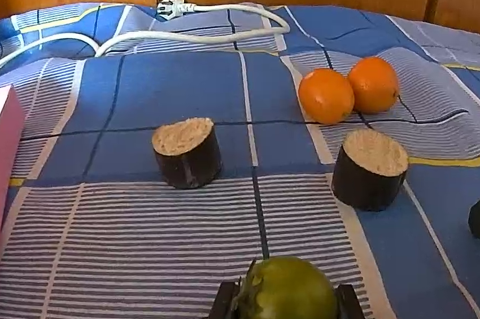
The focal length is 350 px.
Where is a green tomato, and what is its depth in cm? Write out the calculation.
Location: (286, 300)
Edge pixels: (239, 316), (335, 294)
Size in the image = sqrt((335 - 239)**2 + (316 - 294)**2) = 98 px
True size ~ 3.1 cm
Distance = focal length * true size / size in the image = 350 * 3.1 / 98 = 11.1 cm
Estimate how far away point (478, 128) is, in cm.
22.9
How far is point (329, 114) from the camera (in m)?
0.209
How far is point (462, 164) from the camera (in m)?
0.195
